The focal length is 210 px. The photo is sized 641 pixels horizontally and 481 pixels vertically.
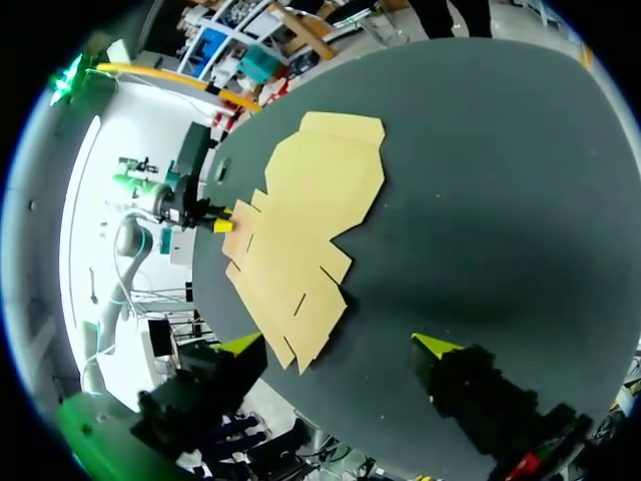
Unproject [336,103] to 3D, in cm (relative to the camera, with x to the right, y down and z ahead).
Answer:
(0.2, -27.3, 30.1)

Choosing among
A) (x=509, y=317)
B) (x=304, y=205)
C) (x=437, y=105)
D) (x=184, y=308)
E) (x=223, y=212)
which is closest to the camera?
(x=509, y=317)

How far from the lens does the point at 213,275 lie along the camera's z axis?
545mm

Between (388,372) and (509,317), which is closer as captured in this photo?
(509,317)

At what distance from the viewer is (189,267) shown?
2.594 m

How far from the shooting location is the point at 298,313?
0.305 meters

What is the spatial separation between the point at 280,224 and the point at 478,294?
0.308 m

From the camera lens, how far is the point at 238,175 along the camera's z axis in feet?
1.645

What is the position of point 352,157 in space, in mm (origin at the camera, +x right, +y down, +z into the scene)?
(24, -137, 267)

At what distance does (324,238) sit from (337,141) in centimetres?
15.2

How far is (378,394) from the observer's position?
216mm

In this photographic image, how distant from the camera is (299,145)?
1.107 feet

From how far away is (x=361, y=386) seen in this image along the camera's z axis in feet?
0.760

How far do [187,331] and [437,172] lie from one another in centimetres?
282.4

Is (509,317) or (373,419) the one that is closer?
(509,317)

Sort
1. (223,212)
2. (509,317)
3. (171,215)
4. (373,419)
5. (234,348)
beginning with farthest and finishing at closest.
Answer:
1. (223,212)
2. (171,215)
3. (373,419)
4. (509,317)
5. (234,348)

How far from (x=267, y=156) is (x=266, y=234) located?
0.187 metres

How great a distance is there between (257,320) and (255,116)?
1.900ft

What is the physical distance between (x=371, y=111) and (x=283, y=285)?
12.01 inches

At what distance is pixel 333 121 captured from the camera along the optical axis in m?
0.295

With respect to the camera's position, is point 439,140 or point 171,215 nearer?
point 439,140

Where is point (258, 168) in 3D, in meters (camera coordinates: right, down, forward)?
(-0.175, -0.203, 0.431)

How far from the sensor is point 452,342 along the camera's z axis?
0.174 meters
